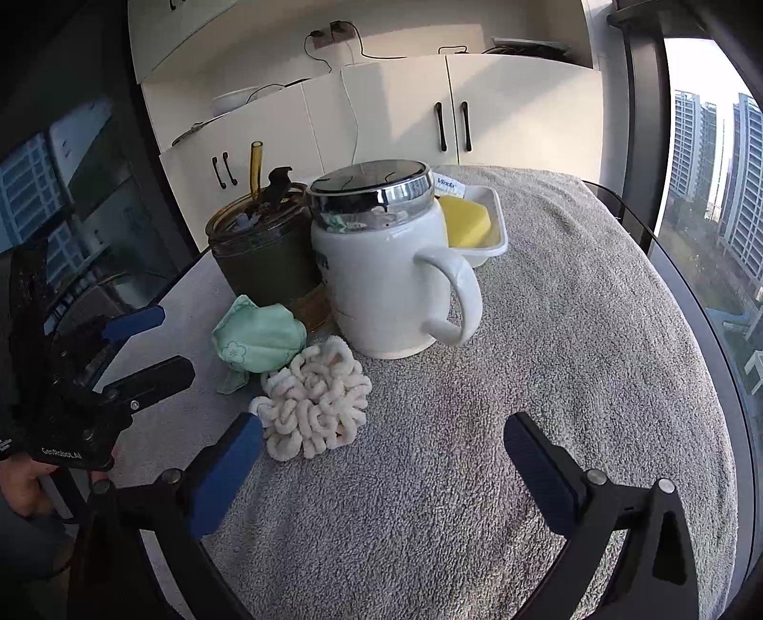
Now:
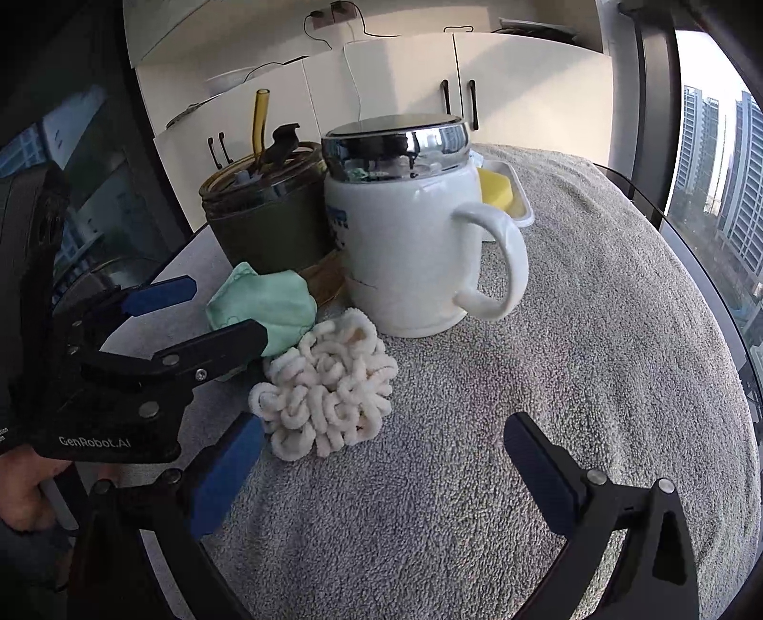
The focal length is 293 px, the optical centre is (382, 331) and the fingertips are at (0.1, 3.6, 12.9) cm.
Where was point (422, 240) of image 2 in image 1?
[392, 279]
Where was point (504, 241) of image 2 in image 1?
[456, 281]
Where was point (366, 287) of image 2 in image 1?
[347, 317]
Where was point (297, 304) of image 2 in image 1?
[285, 332]
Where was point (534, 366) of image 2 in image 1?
[494, 385]
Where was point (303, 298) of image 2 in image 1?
[290, 327]
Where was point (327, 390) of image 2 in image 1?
[312, 403]
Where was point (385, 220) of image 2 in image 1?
[359, 263]
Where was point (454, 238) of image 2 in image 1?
[419, 277]
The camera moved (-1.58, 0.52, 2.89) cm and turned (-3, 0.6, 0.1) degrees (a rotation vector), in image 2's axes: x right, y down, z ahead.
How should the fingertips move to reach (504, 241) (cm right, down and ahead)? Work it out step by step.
Same point in image 1: (456, 281)
Lens distortion: too large to triangulate
Estimated depth ≈ 11.0 cm
Right of the camera ≈ 5.1 cm
Down from the camera ≈ -3.7 cm
From the fingertips = (right, down, depth) - fingertips = (5.1, -3.7, 11.0) - (0.1, 3.6, 12.9) = (5.0, -7.3, -1.9) cm
If I closed now, would that point be between the fingertips? no
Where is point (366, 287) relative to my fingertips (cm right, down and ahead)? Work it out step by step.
Same point in image 1: (347, 317)
Lens distortion: small
With the camera's turn undone = (347, 317) rotated by (3, -0.6, -0.1) degrees = (344, 302)
Disparity in x = 344 - 366 = -22 px
Pixels from centre = 344 - 382 = -38 px
Depth = (focal length · move right - pixels from centre · move ahead) / disparity = (293 · (-1.58) - (-38) · 2.89) / (-22) = (-462.94 - (-109.82)) / (-22) = -353.12 / (-22) = 16.1 cm
Right of the camera = (x - centre x) · depth / focal length = (366 - 382) · 16.1 / 293 = -0.9 cm
Down from the camera = (y - centre y) · depth / focal length = (287 - 331) · 16.1 / 293 = -2.4 cm
From the fingertips = (right, down, depth) - fingertips = (-0.9, -2.4, 16.1) - (0.1, 3.6, 12.9) = (-1.0, -6.0, 3.2) cm
If I closed now, would that point be between the fingertips? no
